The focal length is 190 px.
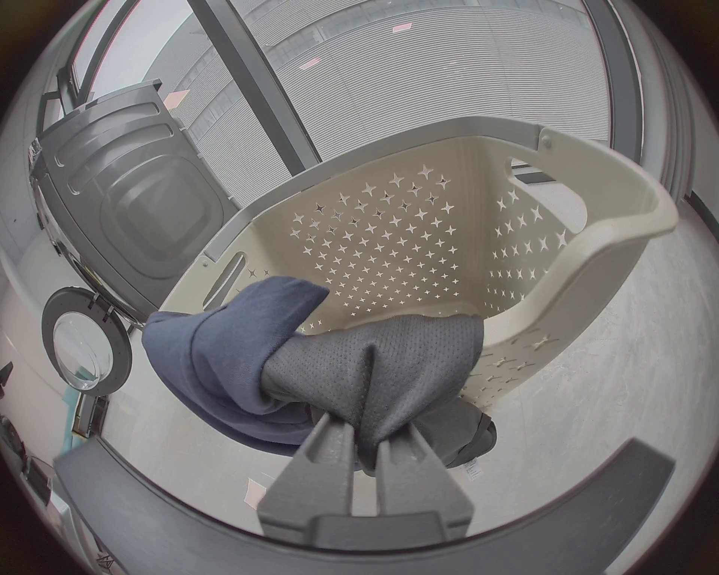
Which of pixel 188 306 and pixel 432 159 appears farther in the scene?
pixel 432 159

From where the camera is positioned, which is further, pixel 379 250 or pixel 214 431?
pixel 214 431

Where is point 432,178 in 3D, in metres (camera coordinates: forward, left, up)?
(0.230, -0.097, 0.145)

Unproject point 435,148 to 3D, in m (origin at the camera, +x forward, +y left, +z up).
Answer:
(0.201, -0.094, 0.172)

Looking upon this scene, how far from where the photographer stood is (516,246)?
0.593 feet

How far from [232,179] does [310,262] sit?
0.74m

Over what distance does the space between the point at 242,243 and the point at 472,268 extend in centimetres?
38.3

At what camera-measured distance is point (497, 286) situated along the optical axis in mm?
255

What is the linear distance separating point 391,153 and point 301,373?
0.26 meters

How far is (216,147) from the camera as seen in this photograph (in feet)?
1.98

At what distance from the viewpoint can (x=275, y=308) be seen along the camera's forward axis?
0.10 metres

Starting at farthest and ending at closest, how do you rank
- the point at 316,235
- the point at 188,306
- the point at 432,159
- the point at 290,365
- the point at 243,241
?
the point at 316,235, the point at 243,241, the point at 432,159, the point at 188,306, the point at 290,365

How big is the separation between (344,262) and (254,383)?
29.5 cm

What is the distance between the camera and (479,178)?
0.656ft

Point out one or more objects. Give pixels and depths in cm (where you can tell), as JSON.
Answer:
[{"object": "dark grey garment", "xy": [390, 367]}, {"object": "navy garment", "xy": [217, 352], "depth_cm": 8.1}]

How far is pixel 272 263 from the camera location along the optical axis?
318 millimetres

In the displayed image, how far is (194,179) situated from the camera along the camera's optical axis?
14.34 inches

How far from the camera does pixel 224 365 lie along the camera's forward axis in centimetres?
8.0
